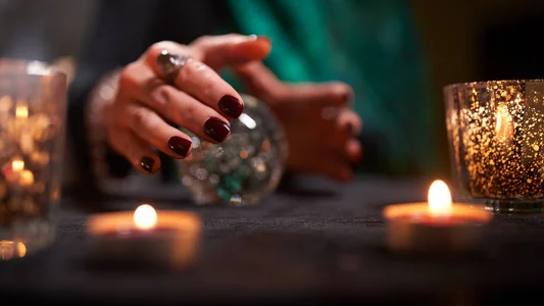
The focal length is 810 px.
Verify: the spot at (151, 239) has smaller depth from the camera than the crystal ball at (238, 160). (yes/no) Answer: Yes
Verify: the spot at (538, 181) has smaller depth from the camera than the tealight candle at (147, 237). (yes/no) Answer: No
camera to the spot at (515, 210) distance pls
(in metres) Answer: 0.401
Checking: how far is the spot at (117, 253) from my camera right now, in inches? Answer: 11.9
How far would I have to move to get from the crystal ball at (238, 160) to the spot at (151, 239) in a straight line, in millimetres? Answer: 180
